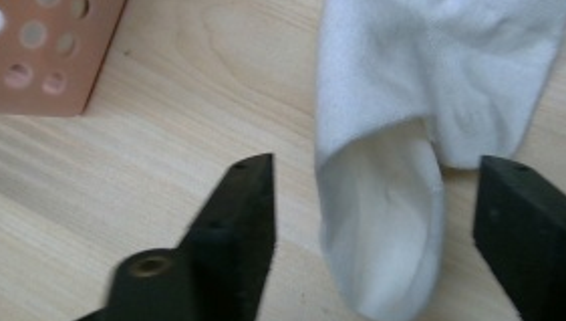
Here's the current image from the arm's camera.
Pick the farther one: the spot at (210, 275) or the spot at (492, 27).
Of the spot at (210, 275) and the spot at (492, 27), the one with the larger depth is the spot at (492, 27).
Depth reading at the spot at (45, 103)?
The spot at (45, 103) has a depth from the camera of 6.9 inches.
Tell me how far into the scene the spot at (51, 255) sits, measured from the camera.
Judging by eye, the spot at (51, 255) is 8.0 inches from the camera.
